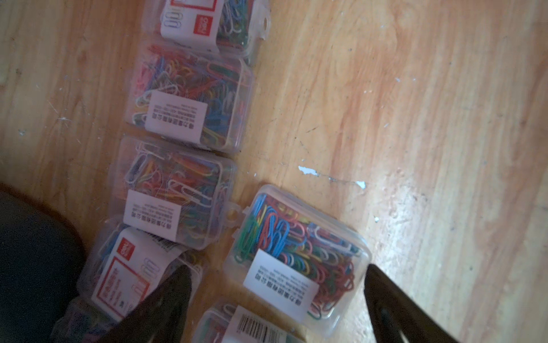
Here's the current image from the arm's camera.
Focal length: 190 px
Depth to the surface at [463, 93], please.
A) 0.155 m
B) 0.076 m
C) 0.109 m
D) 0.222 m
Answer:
C
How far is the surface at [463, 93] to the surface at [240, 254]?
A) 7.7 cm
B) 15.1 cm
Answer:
B
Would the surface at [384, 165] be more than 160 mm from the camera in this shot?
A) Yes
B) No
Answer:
B
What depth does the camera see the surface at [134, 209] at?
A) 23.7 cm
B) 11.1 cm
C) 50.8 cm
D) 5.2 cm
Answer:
B
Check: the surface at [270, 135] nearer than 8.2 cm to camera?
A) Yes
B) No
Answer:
B
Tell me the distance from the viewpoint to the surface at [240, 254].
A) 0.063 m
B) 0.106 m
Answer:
B
